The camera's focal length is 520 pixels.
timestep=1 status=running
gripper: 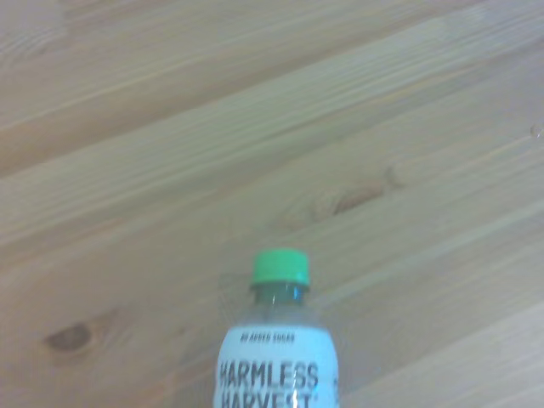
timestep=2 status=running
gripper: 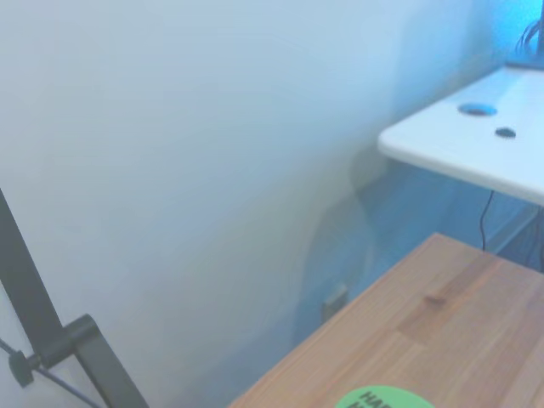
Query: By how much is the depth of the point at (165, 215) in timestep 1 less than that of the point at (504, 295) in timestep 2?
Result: 230 mm
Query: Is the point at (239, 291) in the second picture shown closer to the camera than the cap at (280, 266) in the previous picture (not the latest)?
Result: no
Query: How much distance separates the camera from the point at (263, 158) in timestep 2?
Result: about 829 mm
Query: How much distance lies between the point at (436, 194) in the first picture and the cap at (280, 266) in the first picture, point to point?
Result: about 119 mm
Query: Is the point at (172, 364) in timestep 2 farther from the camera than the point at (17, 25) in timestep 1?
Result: yes
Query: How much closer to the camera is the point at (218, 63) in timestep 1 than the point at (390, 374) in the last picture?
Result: 102 mm
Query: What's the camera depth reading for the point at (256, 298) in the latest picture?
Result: about 943 mm
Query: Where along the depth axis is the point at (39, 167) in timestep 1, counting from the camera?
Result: about 329 mm
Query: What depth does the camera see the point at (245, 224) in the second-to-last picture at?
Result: about 314 mm
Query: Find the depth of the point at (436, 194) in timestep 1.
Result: about 320 mm
